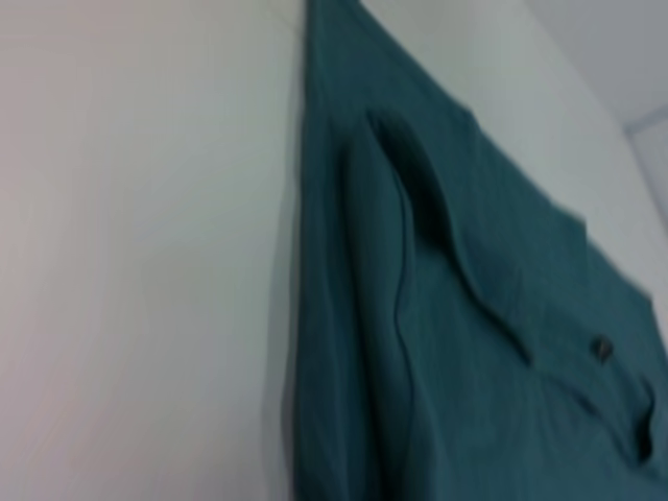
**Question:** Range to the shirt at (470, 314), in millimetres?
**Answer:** approximately 357 mm

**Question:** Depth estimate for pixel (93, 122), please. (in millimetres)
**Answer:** approximately 217 mm

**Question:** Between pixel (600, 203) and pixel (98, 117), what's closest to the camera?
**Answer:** pixel (98, 117)

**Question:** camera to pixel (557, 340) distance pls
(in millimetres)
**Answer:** approximately 430 mm

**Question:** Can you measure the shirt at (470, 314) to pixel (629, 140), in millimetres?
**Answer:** approximately 854 mm

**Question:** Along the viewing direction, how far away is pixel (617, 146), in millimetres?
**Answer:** approximately 954 mm

